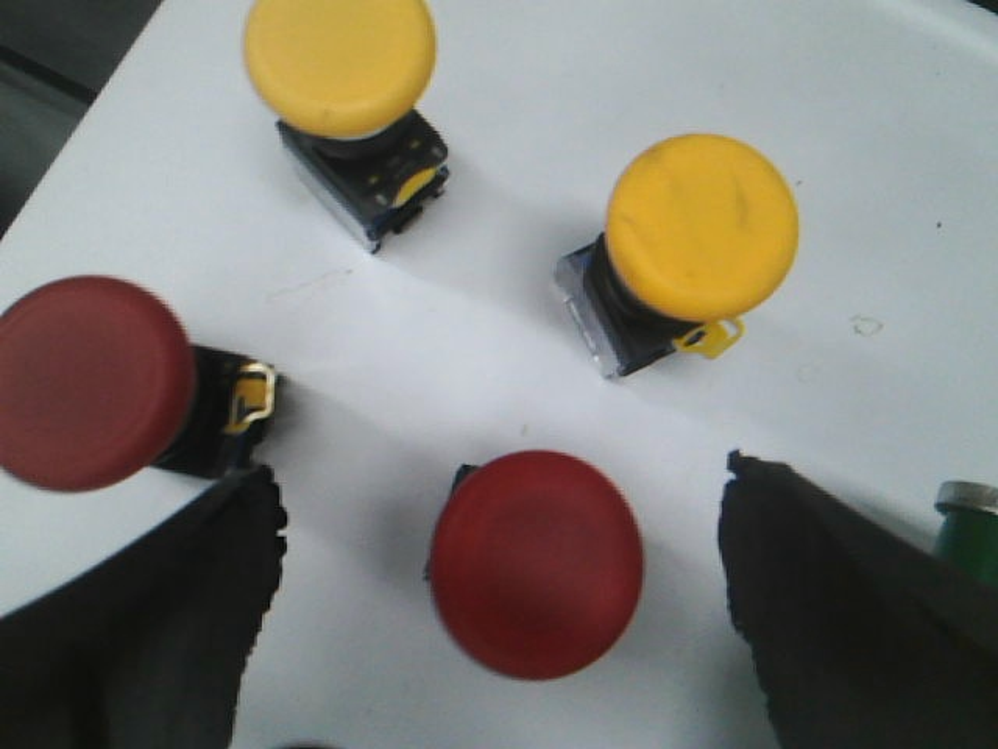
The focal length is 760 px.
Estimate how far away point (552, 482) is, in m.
0.138
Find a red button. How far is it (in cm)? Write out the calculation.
Pixel: (535, 557)
Edges: (536, 451), (536, 678)
Size in pixels = 678 - 451 = 227 px
True size: about 3.8 cm
Depth = focal length * true size / size in pixels = 760 * 3.8 / 227 = 12.7 cm
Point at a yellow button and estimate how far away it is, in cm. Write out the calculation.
Pixel: (702, 214)
Edges: (607, 227), (797, 227)
Size in pixels = 797 - 607 = 190 px
True size: about 3.8 cm
Depth = focal length * true size / size in pixels = 760 * 3.8 / 190 = 15.2 cm
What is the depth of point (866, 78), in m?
0.243
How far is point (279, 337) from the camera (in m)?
0.214
